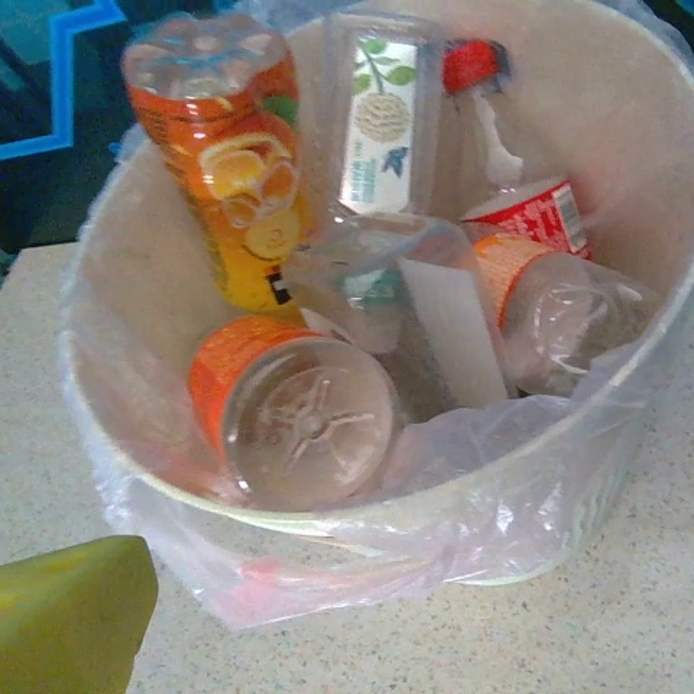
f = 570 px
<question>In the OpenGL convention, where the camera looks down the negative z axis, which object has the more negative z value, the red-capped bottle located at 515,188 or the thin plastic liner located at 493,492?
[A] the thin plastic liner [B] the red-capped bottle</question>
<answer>B</answer>
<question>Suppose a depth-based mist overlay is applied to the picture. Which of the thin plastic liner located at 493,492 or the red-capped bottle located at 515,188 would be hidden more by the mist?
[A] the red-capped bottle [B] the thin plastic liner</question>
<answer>A</answer>
